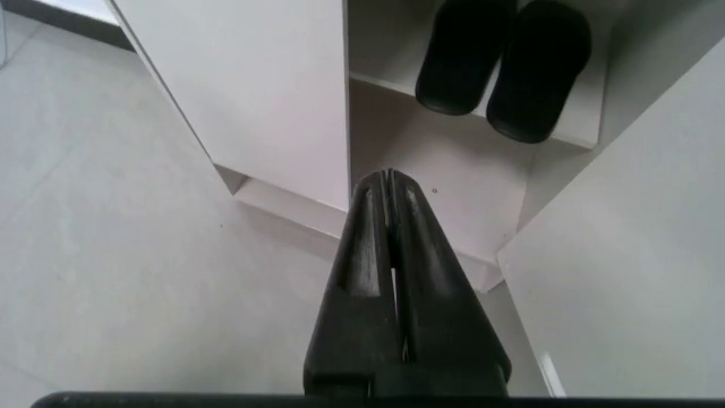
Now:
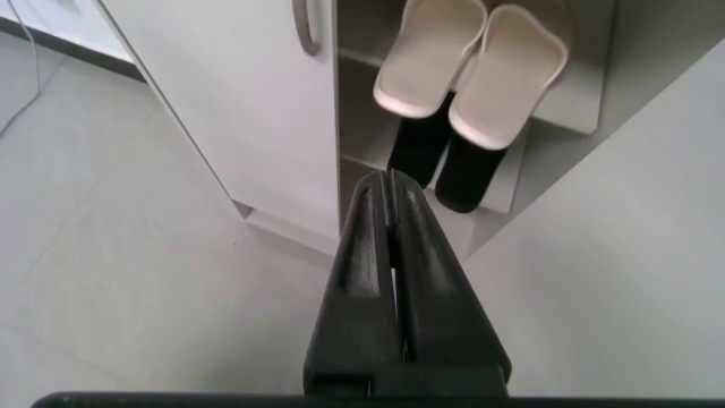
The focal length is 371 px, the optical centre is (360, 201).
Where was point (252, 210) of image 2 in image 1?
[244, 181]
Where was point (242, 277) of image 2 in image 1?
[229, 266]
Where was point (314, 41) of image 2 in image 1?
out of view
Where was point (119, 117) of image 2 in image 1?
[94, 87]
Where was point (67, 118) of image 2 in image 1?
[34, 90]
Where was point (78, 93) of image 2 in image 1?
[50, 63]
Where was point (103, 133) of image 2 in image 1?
[74, 104]
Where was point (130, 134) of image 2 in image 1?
[105, 105]
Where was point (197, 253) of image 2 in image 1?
[175, 237]
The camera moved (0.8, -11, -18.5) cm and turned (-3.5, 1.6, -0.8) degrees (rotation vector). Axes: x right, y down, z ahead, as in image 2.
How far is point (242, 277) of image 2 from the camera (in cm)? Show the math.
Same point in image 1: (229, 266)
Lens distortion: small
With the camera's turn undone = (229, 266) rotated by (3.5, -1.6, 0.8) degrees = (218, 242)
Disparity in y = 242 - 277 = -35 px
Pixels from centre = 242 - 201 = 41 px
Depth = (focal length × move down - pixels from centre × move ahead) / disparity = (371 × (-11) - 41 × (-18.5)) / (-35) = (-4081 - (-758.5)) / (-35) = -3322.5 / (-35) = 94.9 cm
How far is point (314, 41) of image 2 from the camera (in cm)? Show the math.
Same point in image 1: out of view, so can't triangulate
Depth ≈ 33.3 cm
